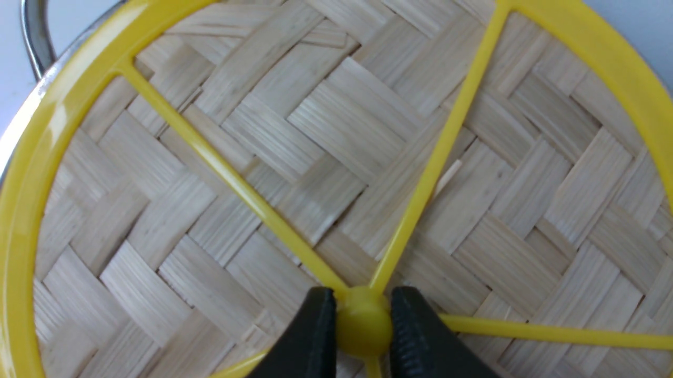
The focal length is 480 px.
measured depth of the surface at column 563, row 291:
4.8 in
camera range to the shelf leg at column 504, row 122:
not in view
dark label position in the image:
not visible
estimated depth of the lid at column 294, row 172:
5.1 in
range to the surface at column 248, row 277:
4.9 in
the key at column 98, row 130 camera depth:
key not visible
